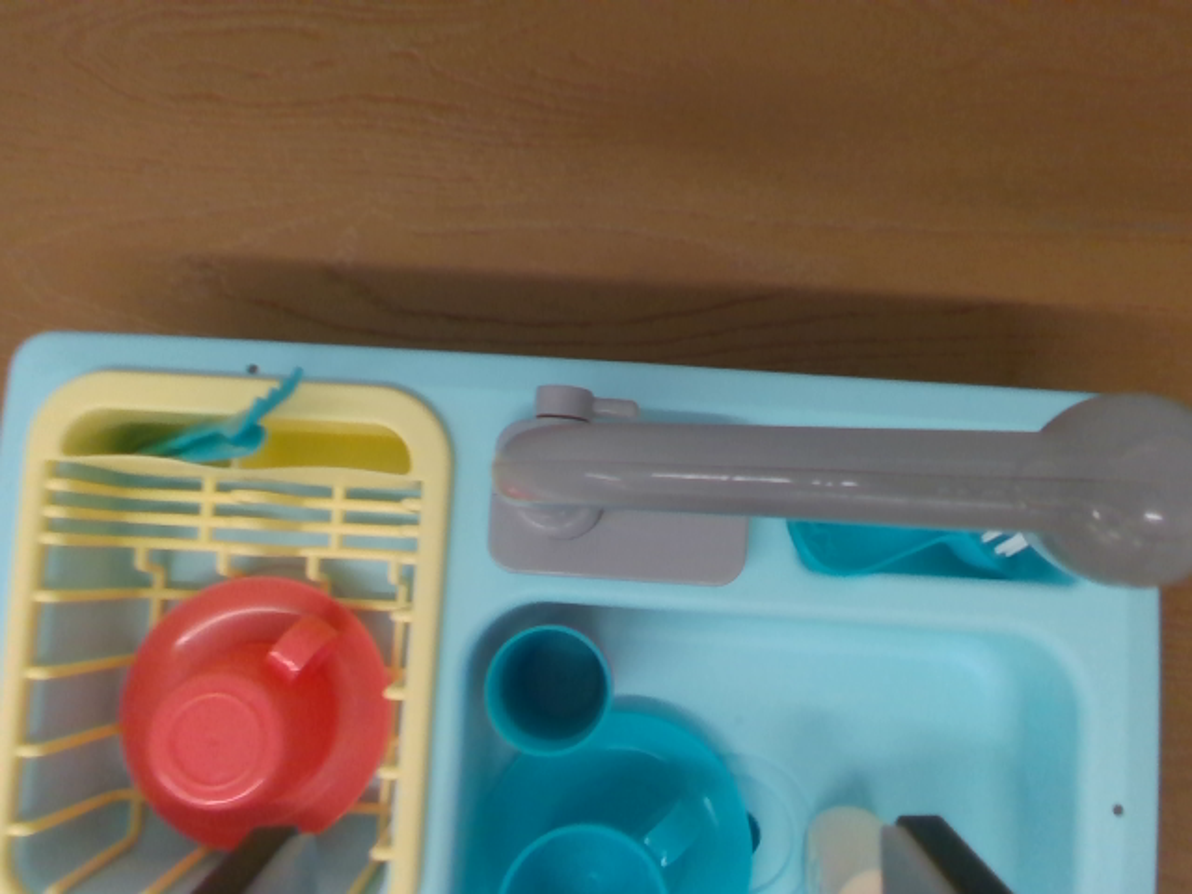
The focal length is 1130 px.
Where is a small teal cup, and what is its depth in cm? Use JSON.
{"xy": [548, 684], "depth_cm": 42.3}
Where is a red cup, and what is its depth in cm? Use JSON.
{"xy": [254, 706], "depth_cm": 38.5}
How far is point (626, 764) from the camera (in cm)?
42.7
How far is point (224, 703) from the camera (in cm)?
38.4
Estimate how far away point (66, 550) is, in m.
0.394
